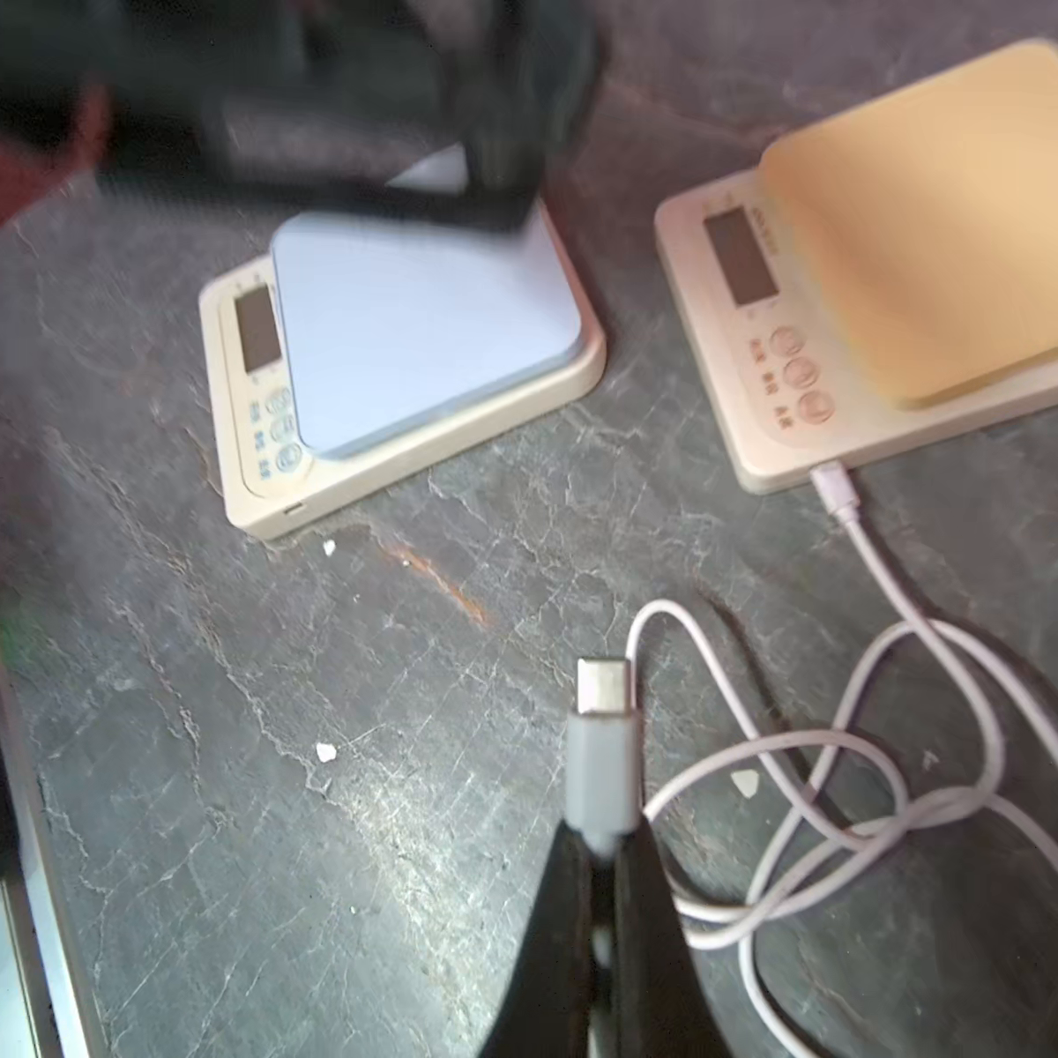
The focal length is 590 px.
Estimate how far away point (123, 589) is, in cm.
27.5
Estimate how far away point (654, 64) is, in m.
0.327
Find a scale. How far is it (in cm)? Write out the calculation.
Location: (963, 258)
Endpoints: (893, 93), (1010, 418)
Size in pixels = sqrt((1010 - 893)^2 + (418 - 93)^2) = 345 px
Physical size ≈ 13.4 cm
Depth = focal length * physical size / size in pixels = 590 * 13.4 / 345 = 22.9 cm
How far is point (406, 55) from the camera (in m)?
0.065
